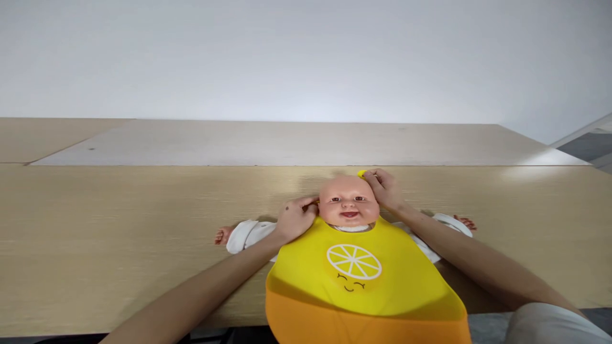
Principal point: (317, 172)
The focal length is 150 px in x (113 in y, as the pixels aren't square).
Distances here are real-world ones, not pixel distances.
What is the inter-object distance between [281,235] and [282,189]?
0.172 meters

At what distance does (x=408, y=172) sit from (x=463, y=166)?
207 mm

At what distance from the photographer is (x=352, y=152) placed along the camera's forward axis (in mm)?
533

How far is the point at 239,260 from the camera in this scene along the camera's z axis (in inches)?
8.54

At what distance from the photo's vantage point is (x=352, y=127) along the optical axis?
62.9cm

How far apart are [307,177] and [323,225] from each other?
0.202 meters

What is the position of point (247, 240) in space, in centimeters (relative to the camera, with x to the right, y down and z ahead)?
(-12.3, 15.8, 26.2)

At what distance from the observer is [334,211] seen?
242mm

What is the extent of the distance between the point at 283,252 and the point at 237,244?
0.093 m

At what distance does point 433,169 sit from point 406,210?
0.994ft

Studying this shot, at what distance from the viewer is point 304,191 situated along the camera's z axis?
0.398m

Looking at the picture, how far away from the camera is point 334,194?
25.5cm

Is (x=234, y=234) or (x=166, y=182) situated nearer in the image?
(x=234, y=234)

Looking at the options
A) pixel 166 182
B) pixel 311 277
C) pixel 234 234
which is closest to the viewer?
pixel 311 277

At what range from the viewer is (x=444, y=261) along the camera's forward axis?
272 millimetres

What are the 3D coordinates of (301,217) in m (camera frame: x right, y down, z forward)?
(-0.028, 0.105, 0.262)

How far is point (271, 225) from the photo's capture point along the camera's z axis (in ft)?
0.969

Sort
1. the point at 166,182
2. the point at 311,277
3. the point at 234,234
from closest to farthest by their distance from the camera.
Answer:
the point at 311,277, the point at 234,234, the point at 166,182

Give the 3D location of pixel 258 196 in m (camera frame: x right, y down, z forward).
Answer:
(-0.147, 0.080, 0.372)

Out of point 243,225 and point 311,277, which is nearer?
point 311,277

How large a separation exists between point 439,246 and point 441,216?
0.100m

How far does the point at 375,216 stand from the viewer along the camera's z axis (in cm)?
24.6
